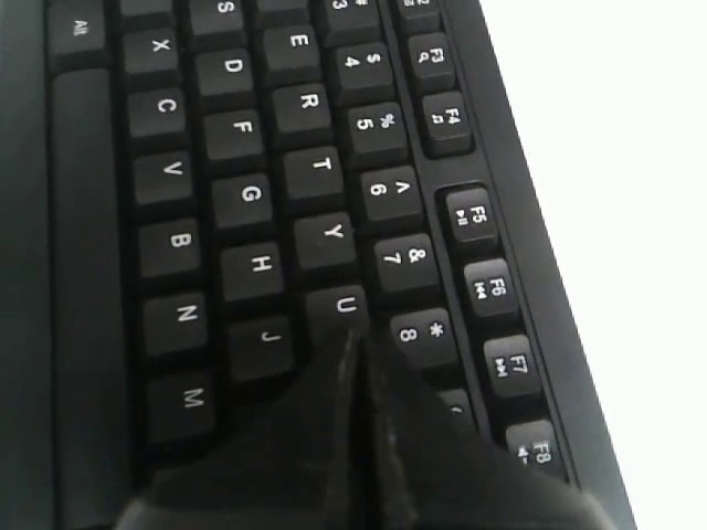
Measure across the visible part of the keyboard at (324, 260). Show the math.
Real size ≈ 12.5 cm
Edge pixels: (51, 265), (551, 257)
Size in the image = √((551 - 51)² + (265 - 257)²) = 500 px
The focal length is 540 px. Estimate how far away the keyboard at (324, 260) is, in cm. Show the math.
Distance from the camera = focal length × real size / size in the image = 540 × 12.5 / 500 = 13.5 cm
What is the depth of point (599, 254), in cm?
16.0
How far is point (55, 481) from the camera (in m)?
0.12
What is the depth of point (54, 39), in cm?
15.2
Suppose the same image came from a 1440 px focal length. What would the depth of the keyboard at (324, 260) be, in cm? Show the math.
Distance from the camera = focal length × real size / size in the image = 1440 × 12.5 / 500 = 36.0 cm
